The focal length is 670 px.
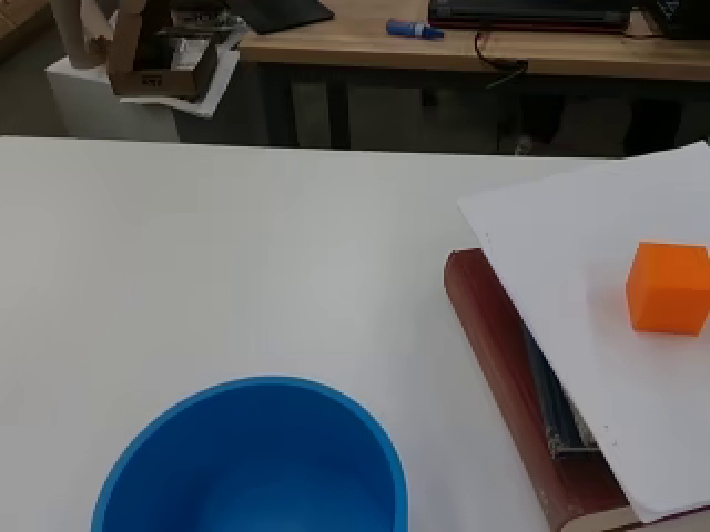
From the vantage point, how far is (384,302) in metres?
0.60

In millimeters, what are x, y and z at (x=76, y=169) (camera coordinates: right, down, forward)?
(-322, -110, 775)

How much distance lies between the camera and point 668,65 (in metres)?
1.17

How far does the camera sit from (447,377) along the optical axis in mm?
538

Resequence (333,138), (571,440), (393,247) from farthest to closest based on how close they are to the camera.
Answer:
(333,138) > (393,247) > (571,440)

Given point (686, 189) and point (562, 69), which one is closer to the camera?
point (686, 189)

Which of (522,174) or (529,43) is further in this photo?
(529,43)

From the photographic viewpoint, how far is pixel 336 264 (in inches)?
25.15

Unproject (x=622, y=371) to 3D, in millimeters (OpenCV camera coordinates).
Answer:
(159, 64, 409)

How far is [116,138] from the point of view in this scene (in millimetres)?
1716

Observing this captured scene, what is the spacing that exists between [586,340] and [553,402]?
51mm

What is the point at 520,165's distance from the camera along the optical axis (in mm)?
739

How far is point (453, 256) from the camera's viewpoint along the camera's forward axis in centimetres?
58.0

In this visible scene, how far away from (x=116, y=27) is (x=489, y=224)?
1.26 meters

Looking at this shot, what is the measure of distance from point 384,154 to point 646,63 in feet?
2.17

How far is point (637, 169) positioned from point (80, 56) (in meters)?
1.48

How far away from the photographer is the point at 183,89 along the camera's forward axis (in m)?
1.55

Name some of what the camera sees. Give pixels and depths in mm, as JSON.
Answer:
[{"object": "orange cube", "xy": [668, 289], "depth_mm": 407}, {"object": "cardboard box", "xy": [156, 56], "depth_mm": 1608}, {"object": "blue bowl", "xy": [249, 459], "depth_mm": 461}]
